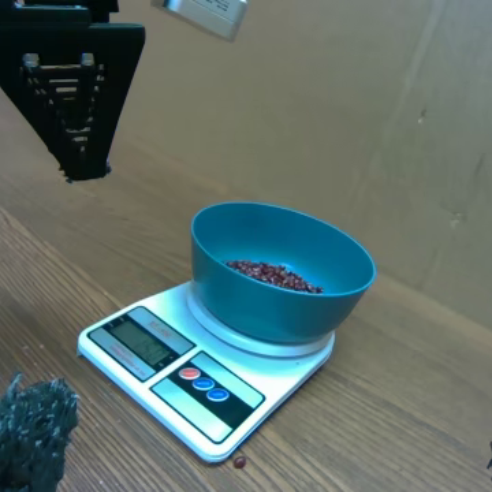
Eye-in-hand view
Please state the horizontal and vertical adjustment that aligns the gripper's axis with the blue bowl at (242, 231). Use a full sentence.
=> The sideways and vertical offset from the gripper's axis to the blue bowl at (242, 231) is 0.053 m left and 0.108 m down.
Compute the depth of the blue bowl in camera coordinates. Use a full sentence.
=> Relative to the camera, the blue bowl sits at a depth of 0.459 m.
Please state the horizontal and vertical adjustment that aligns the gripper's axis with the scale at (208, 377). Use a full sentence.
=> In gripper coordinates, pointing the fingers straight at the scale at (208, 377) calls for a shift of 0.065 m left and 0.162 m down.
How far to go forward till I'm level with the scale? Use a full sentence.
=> The remaining forward travel before the fingers are even with the scale is 0.192 m.
